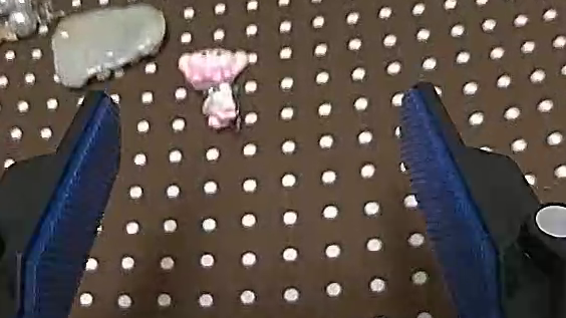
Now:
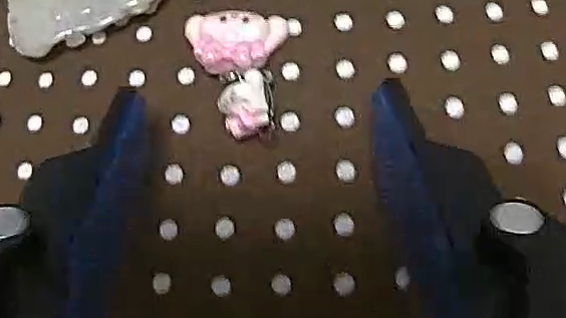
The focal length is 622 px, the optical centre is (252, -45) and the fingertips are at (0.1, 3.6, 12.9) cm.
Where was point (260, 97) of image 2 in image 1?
[229, 101]
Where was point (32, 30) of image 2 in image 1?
[72, 69]
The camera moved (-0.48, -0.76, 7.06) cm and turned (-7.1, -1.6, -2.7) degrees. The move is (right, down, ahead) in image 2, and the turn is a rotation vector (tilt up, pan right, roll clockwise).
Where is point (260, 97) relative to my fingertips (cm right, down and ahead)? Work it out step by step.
In image 1: (229, 101)
Lens distortion: small
With the camera's turn undone = (229, 101) rotated by (7.1, 1.6, 2.7) degrees = (242, 21)
Disparity in y = 21 − 97 = -76 px
Pixels from centre = 21 − (-45) = 66 px
Depth = (focal length × move down − pixels from centre × move ahead) / disparity = (622 × (-0.76) − 66 × 7.06) / (-76) = (-472.72 − 465.96) / (-76) = -938.68 / (-76) = 12.4 cm
Right of the camera = (x − centre x) × depth / focal length = (260 − 252) × 12.4 / 622 = 0.2 cm
Down from the camera = (y − centre y) × depth / focal length = (97 − (-45)) × 12.4 / 622 = 2.8 cm
Offset = (right, down, depth) − fingertips = (0.2, 2.8, 12.4) − (0.1, 3.6, 12.9) = (0.1, -0.8, -0.5) cm
Would closing now pinch that exact spot? yes
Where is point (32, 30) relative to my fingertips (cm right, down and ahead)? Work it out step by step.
In image 1: (72, 69)
Lens distortion: noticeable, but triangulation still works here
With the camera's turn undone = (72, 69) rotated by (7.1, 1.6, 2.7) degrees = (90, -18)
Disparity in x = 90 − 32 = 58 px
Pixels from centre = 90 − 252 = -162 px
Depth = (focal length × move right − pixels from centre × move ahead) / disparity = (622 × (-0.48) − (-162) × 7.06) / 58 = (-298.56 − (-1143.72)) / 58 = 845.16 / 58 = 14.6 cm
Right of the camera ≈ -5.4 cm
Down from the camera ≈ 1.8 cm
Offset = (right, down, depth) − fingertips = (-5.4, 1.8, 14.6) − (0.1, 3.6, 12.9) = (-5.5, -1.8, 1.7) cm
Would closing now pinch that exact spot? no
